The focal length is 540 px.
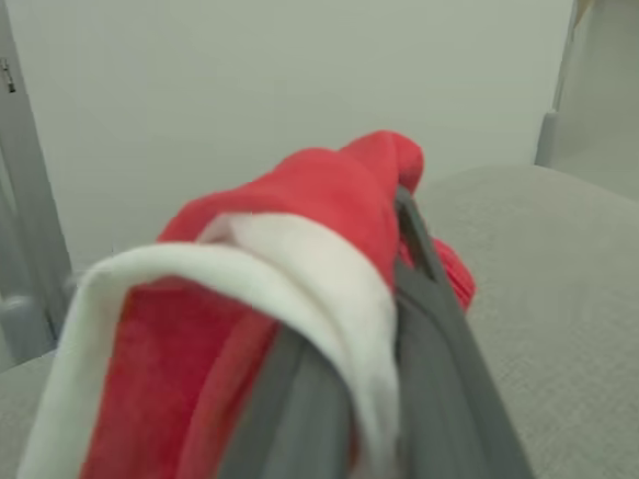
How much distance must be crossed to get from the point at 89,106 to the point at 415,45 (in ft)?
1.57

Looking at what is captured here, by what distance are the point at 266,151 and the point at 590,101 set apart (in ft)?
5.20

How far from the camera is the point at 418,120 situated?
2.867 ft

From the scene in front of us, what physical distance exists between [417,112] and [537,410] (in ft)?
2.06

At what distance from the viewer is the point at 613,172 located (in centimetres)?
142.3

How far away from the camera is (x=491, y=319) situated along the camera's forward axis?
1.273ft

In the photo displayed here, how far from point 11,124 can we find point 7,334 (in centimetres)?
24.3

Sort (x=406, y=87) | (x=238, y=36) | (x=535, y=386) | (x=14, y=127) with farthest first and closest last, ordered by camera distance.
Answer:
(x=406, y=87) > (x=238, y=36) > (x=14, y=127) > (x=535, y=386)

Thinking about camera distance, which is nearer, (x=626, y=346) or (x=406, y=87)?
(x=626, y=346)

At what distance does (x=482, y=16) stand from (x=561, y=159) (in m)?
0.77

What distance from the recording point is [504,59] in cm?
93.8

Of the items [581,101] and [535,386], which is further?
[581,101]

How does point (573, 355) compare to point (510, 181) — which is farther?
point (510, 181)

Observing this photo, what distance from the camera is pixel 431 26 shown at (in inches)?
31.26

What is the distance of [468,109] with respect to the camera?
0.94 metres

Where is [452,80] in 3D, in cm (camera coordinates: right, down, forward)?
(22.7, -27.1, 88.0)

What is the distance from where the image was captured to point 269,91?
0.69m

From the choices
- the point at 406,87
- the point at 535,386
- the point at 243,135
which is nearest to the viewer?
the point at 535,386

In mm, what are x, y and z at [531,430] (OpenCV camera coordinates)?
(121, 108, 312)

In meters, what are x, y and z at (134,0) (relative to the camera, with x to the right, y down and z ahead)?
(-0.192, -0.247, 0.542)

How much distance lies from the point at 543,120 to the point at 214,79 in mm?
772

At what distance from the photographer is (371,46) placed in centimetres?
74.6

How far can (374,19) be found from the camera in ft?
2.38
